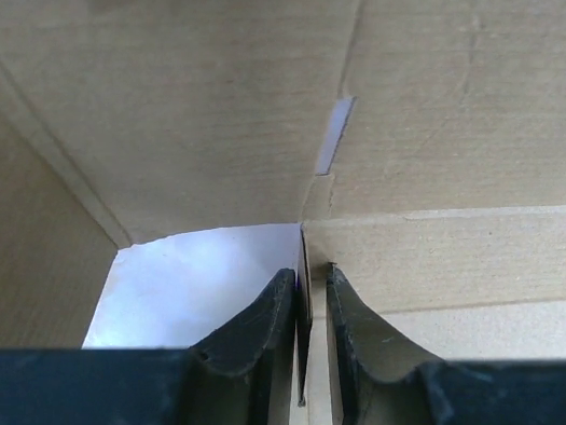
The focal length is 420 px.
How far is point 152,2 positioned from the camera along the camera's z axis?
0.079m

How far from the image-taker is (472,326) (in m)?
0.173

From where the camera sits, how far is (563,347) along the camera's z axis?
17.1 centimetres

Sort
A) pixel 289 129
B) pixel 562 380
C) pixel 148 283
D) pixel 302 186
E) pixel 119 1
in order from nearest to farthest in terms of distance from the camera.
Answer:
pixel 562 380 → pixel 119 1 → pixel 289 129 → pixel 302 186 → pixel 148 283

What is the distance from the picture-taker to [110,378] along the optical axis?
0.034 m

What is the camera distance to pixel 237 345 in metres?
0.081

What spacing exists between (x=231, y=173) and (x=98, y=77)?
0.041 m

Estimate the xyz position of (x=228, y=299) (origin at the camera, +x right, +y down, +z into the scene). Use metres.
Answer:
(-0.022, 0.034, 0.167)

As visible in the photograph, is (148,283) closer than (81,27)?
No

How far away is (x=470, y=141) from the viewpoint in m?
0.110

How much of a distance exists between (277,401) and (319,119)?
63mm

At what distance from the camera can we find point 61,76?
9.2 centimetres

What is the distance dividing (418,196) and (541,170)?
3.7 centimetres

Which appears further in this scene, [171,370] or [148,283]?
[148,283]

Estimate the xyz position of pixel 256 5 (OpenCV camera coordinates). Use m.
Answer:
(-0.005, -0.038, 0.078)

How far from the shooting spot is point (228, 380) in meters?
0.043

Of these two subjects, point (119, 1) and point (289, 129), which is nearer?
point (119, 1)

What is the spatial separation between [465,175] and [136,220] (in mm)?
104

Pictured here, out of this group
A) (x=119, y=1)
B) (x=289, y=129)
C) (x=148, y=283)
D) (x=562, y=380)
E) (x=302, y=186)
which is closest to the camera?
(x=562, y=380)

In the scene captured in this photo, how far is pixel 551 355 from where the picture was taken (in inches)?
6.71

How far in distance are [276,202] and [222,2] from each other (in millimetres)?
67

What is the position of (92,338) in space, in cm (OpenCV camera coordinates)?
(-7.2, 4.8, 16.2)
